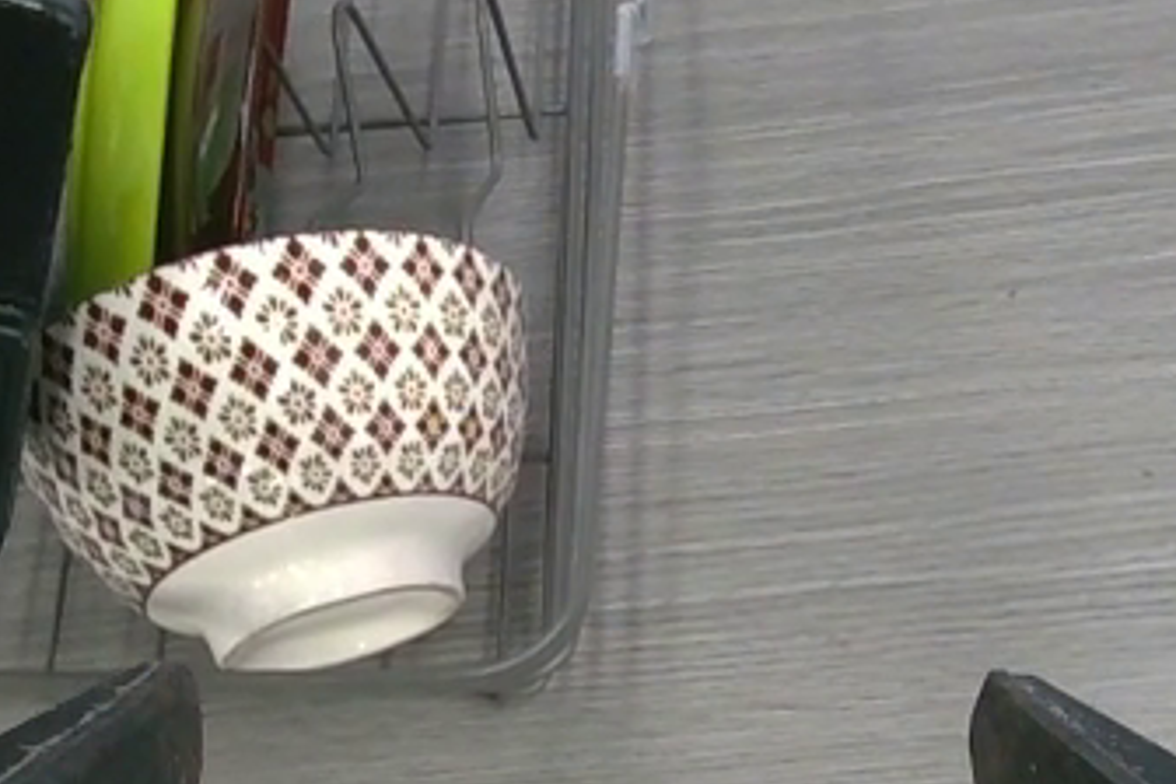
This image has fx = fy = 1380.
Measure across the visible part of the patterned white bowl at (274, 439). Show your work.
Actual size ≈ 8.7 cm
Edge pixels: (274, 239), (274, 666)
Size in the image = 666 − 239 = 427 px
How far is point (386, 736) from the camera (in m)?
0.356
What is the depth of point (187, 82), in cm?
27.2
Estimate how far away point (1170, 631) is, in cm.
34.1
